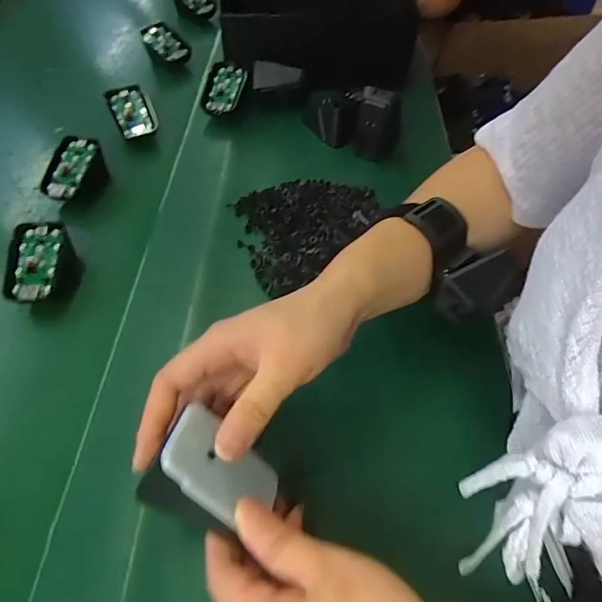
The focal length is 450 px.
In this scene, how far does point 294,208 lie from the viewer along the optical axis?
420mm

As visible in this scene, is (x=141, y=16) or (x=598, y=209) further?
(x=141, y=16)

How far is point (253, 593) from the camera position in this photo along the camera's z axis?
0.197m

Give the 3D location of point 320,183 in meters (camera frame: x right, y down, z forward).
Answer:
(0.019, -0.116, 0.447)

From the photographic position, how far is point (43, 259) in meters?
0.369

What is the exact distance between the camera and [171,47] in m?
0.587

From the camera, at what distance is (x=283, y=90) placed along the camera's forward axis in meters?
0.516

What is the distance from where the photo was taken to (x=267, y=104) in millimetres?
520

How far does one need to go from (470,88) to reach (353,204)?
0.612 meters

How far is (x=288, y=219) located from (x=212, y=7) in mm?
446

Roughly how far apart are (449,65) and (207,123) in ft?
1.852

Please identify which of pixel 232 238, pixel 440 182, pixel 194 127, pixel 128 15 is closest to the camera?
pixel 440 182

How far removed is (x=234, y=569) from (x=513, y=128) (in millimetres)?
316

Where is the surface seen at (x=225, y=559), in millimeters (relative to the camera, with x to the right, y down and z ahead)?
(-36, 124, 217)

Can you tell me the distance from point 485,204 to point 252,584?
0.290m

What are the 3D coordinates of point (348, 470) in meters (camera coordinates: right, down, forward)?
(0.033, 0.117, 0.314)

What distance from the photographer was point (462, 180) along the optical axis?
13.66 inches

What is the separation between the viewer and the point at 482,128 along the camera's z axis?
0.341 metres

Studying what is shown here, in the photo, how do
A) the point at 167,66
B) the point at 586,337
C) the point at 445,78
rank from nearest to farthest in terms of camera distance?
the point at 586,337, the point at 167,66, the point at 445,78

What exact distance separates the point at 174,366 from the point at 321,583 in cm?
12.4

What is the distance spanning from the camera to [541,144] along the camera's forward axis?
287 millimetres

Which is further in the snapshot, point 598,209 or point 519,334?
point 519,334

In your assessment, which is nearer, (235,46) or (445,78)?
(235,46)
